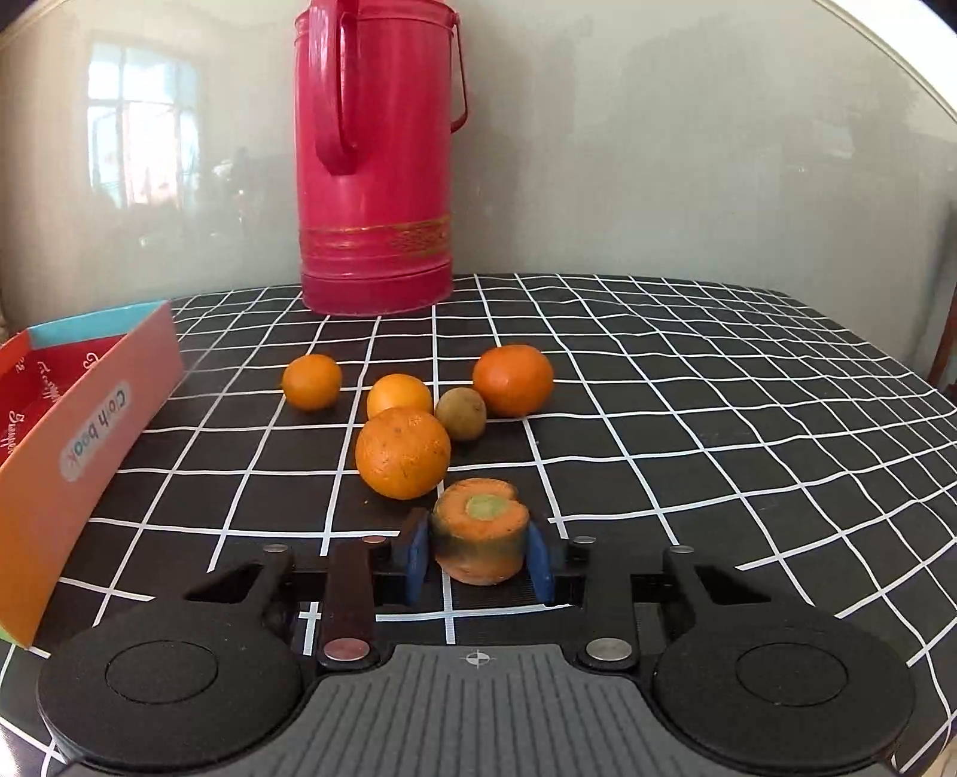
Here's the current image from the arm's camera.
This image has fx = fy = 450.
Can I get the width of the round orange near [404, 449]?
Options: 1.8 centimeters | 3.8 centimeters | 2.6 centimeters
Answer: 3.8 centimeters
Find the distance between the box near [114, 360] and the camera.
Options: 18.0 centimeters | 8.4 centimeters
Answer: 18.0 centimeters
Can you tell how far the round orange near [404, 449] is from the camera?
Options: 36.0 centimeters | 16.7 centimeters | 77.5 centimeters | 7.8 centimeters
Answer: 16.7 centimeters
